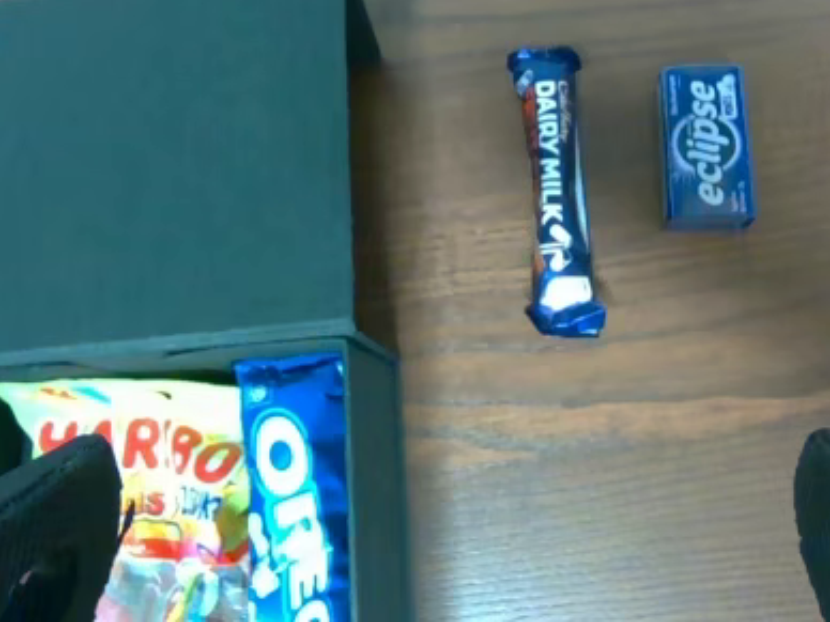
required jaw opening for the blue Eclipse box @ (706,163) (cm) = 3.9
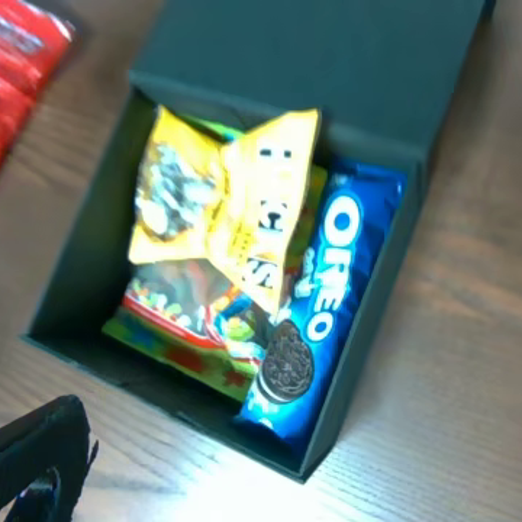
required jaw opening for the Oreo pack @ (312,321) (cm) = 4.0
